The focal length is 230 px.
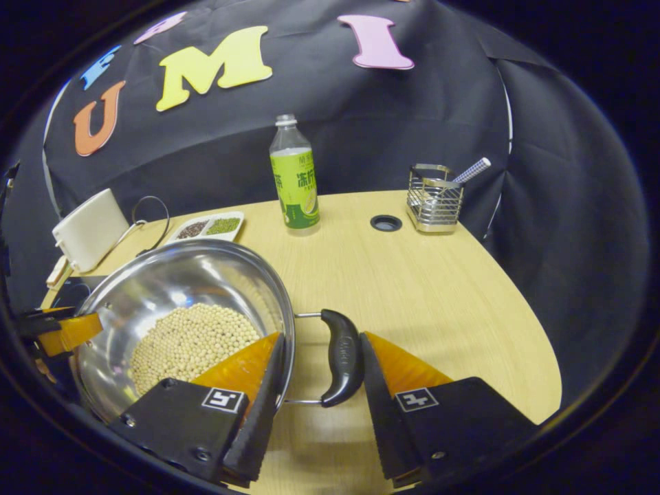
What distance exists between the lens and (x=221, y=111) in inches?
17.06

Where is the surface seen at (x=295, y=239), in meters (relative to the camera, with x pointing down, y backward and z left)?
(-0.015, -0.354, 0.056)

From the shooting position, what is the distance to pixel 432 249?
305 mm

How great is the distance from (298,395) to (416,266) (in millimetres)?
226

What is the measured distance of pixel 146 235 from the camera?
0.403 m

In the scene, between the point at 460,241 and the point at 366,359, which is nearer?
the point at 366,359

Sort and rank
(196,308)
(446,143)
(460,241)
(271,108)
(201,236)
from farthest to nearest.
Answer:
(446,143)
(271,108)
(201,236)
(460,241)
(196,308)

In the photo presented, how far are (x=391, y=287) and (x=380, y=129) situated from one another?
48.9 cm

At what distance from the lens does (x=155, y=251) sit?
0.207 meters

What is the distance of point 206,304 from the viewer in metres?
0.216

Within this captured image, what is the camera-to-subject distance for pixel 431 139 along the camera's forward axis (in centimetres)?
51.5

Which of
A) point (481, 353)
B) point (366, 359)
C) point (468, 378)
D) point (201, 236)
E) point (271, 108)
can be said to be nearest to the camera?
point (468, 378)

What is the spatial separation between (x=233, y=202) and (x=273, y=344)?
0.582 m

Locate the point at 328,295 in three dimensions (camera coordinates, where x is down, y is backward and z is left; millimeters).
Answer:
(63, -252, 2)

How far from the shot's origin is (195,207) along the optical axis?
59.2 centimetres

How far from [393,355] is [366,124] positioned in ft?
1.939

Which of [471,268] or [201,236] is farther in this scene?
[201,236]

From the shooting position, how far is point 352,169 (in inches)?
22.61

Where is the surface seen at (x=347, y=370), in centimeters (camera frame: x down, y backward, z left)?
(7.8, -10.6, -1.1)

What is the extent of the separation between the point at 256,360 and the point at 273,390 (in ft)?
0.082

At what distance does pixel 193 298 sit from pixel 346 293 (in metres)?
0.184

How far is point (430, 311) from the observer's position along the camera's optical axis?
0.710ft

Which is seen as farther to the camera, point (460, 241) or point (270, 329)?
point (460, 241)
